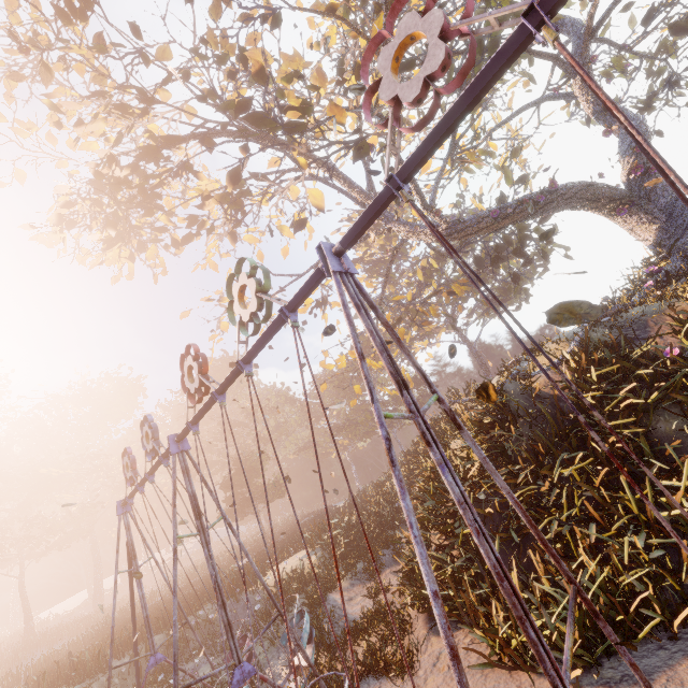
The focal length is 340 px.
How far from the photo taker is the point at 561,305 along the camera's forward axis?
105 inches

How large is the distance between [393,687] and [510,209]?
14.5 m

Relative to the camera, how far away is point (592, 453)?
7715 millimetres

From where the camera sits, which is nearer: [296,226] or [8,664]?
[296,226]

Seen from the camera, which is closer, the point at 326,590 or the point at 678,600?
the point at 678,600

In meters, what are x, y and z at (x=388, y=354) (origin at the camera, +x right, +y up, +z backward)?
(0.45, -0.10, -3.50)

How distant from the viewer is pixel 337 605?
12.0 metres

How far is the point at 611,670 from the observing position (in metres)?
4.89

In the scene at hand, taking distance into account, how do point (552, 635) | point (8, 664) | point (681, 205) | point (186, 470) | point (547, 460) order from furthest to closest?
point (8, 664) > point (681, 205) > point (547, 460) > point (186, 470) > point (552, 635)

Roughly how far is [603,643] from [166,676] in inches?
601

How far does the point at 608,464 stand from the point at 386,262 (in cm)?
3890

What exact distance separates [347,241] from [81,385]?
78.8 metres

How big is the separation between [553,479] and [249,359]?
663cm

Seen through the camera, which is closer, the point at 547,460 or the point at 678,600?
the point at 678,600

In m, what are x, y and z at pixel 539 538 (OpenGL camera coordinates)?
(1.94, -1.93, -3.42)

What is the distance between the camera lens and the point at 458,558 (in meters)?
8.72

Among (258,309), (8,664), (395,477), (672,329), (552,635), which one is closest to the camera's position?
(395,477)

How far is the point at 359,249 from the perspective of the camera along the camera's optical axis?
43.2 metres

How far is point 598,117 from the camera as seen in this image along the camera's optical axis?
49.9 ft

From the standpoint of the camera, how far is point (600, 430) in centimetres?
726

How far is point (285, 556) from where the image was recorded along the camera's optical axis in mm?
20094

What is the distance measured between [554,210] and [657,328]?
6.30m

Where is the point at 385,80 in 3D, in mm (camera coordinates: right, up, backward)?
(388, 2475, -3227)
